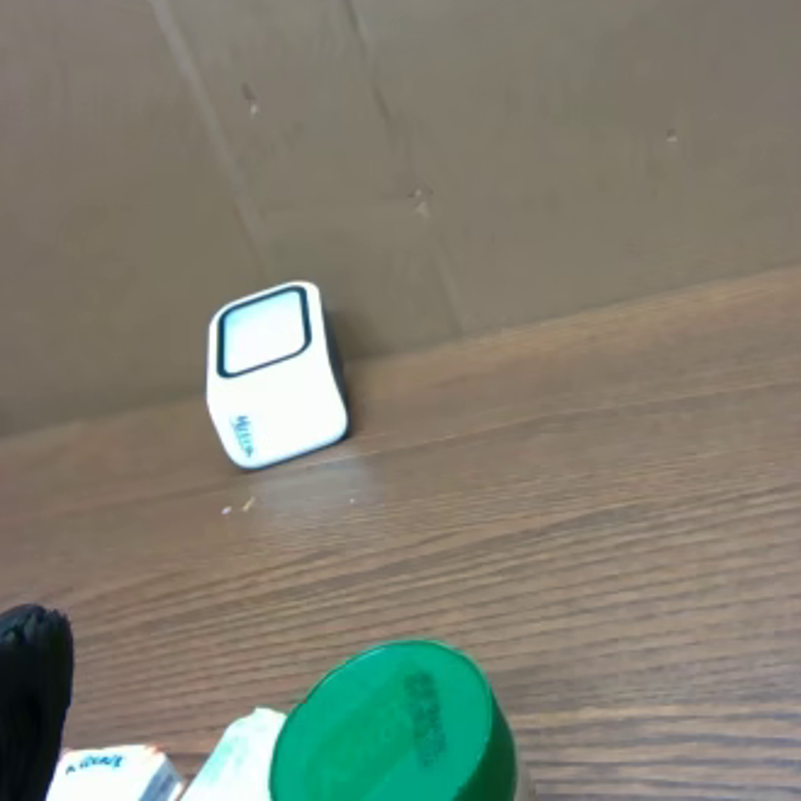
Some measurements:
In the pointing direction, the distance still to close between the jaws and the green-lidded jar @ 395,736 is 8.3 centimeters.
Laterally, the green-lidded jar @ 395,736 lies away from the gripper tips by 1.7 centimeters left.
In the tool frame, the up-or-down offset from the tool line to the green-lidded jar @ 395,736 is 11.5 centimeters down.
